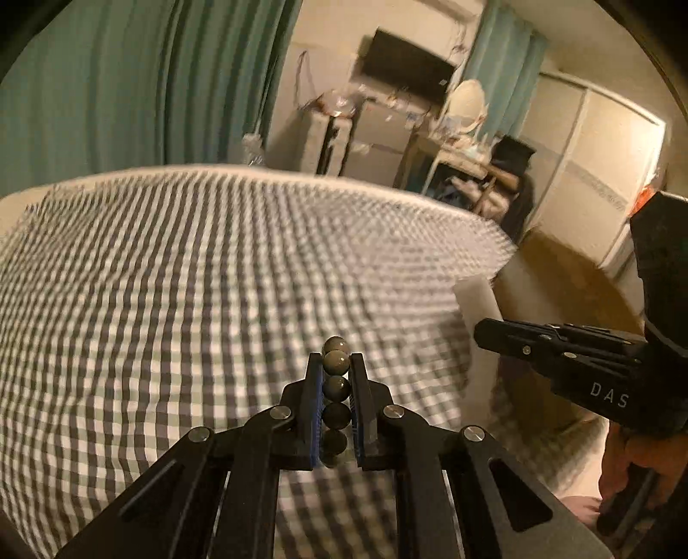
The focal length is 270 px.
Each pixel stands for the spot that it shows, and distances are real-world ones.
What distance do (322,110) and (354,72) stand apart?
0.50 meters

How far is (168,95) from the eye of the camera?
1.24 metres

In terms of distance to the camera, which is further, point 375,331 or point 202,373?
point 375,331

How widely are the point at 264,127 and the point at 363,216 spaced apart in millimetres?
1746

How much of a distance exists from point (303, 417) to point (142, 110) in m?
2.09

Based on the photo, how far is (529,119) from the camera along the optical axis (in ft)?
5.35

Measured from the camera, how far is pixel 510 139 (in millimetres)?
1710

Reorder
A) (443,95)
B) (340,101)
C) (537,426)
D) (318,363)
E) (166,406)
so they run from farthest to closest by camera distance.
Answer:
1. (443,95)
2. (340,101)
3. (537,426)
4. (166,406)
5. (318,363)

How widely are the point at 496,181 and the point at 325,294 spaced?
1633 millimetres

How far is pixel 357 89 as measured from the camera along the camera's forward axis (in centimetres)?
152.7

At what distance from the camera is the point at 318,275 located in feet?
1.03

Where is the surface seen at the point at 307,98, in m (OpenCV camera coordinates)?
(-0.188, -1.430, 1.544)

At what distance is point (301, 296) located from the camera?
0.942 feet

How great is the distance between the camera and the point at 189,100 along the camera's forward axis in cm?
134.7

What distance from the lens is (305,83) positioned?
57.41 inches

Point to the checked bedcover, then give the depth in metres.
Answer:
(172,279), 0.256 metres

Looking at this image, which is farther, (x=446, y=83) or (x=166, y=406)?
(x=446, y=83)

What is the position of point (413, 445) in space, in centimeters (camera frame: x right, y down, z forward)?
(2.2, 4.1, 6.1)
